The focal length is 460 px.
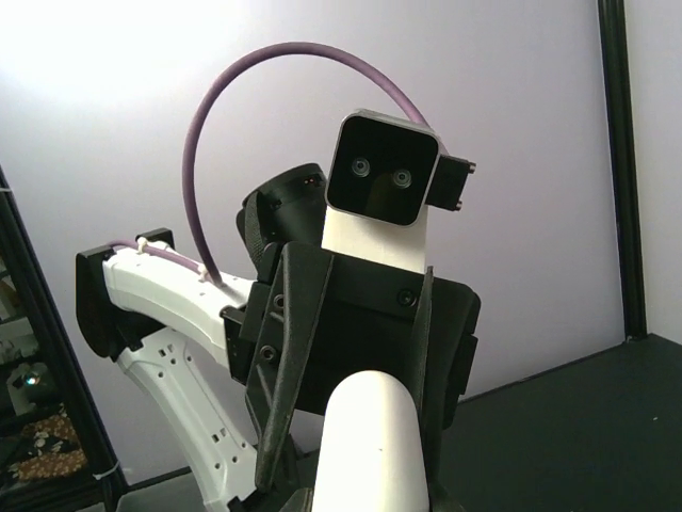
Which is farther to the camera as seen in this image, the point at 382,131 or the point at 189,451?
the point at 189,451

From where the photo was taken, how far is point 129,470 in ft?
2.584

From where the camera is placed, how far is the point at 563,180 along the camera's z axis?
84.6cm

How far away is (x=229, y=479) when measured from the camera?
18.07 inches

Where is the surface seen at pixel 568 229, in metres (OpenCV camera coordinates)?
(0.438, -0.050, 0.866)

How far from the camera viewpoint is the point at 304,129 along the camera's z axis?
2.421 ft

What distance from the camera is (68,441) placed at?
958 millimetres

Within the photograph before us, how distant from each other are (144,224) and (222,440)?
38.7 centimetres

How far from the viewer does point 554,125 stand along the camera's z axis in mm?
822

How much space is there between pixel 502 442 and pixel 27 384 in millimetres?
1098

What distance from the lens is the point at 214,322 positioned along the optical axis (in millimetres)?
373

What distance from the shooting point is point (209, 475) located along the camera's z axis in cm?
46.0

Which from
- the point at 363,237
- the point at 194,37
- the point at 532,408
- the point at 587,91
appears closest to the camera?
the point at 363,237

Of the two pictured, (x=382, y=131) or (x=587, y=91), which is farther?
(x=587, y=91)

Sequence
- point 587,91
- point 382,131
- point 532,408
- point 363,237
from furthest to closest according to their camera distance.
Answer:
point 587,91, point 532,408, point 363,237, point 382,131

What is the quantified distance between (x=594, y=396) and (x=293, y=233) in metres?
0.692

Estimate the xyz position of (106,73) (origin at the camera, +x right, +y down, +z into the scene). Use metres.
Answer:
(-0.338, -0.263, 0.675)

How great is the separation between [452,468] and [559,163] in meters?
0.567

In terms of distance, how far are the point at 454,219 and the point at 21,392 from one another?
1097 millimetres

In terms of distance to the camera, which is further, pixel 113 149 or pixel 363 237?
pixel 113 149

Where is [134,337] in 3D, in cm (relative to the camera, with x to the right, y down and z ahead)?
(-20.7, 8.2, 47.0)

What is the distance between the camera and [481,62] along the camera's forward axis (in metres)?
0.773

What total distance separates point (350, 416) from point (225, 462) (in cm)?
40.6
